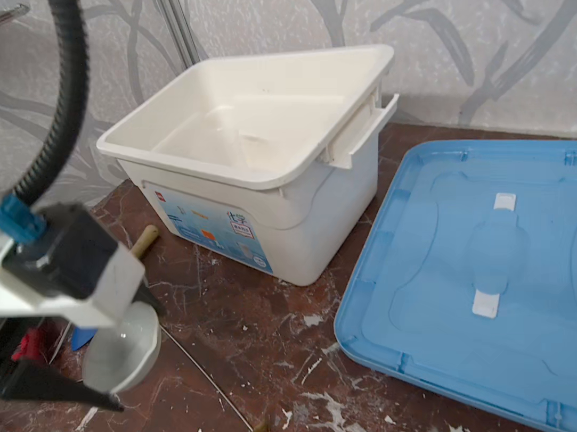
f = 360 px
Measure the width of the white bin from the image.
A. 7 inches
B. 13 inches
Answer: B
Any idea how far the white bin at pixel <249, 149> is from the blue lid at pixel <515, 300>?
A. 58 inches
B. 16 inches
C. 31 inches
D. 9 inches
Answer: B
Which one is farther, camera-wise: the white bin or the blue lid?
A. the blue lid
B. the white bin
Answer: B
